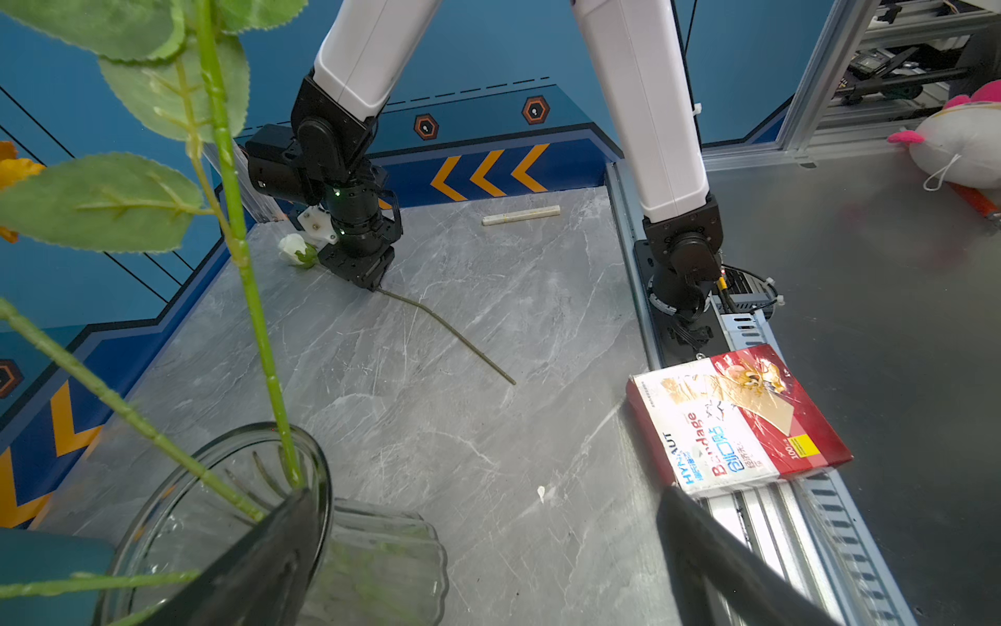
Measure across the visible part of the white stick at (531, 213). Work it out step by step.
Physical span ≈ 13.2 cm
Edges: (482, 221), (559, 209)
Apparent span = √((559 - 482)² + (221 - 209)²) = 78 px
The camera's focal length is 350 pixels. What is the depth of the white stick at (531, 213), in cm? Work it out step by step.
Depth = focal length · physical span / apparent span = 350 · 13.2 / 78 = 59.2 cm
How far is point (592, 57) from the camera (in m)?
0.252
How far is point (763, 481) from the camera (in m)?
0.281
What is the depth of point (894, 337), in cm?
36.9
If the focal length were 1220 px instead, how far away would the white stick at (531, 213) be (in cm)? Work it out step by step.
Depth = focal length · physical span / apparent span = 1220 · 13.2 / 78 = 206.5 cm
